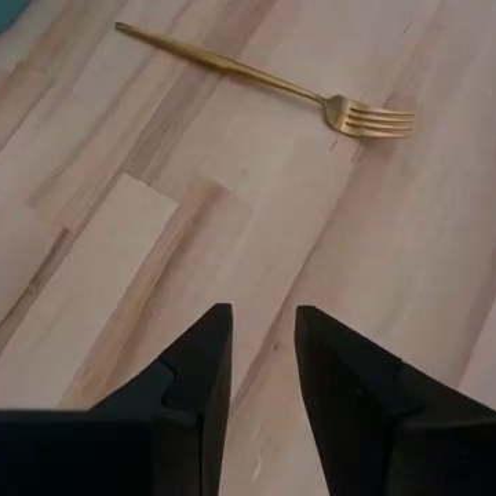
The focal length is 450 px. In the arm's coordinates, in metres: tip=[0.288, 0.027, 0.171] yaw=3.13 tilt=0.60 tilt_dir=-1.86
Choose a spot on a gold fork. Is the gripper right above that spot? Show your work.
Gold fork: pixel (269, 75)
Going straight down, the gripper lands at: (196, 345)
Offset right in the image ≈ 0.047 m
Offset up in the image ≈ 0.186 m
Image right, in the arm's axes = (cos(yaw), sin(yaw)) = (cos(3.13), sin(3.13)) = (-1.000, 0.012)
Image up, in the arm's axes = (-sin(yaw), cos(yaw)) = (-0.012, -1.000)
Move = offset right × image right + offset up × image up = 0.047 × (-1.000, 0.012) + 0.186 × (-0.012, -1.000) = (-0.049, -0.185) m
New position = tip + move = (0.288, 0.027) + (-0.049, -0.185) = (0.239, -0.158) m
Distance to move = √((-0.049)² + (-0.185)²) = 0.191 m
Lined up (within 0.02 m)? 0.191 ≥ 0.02, so no
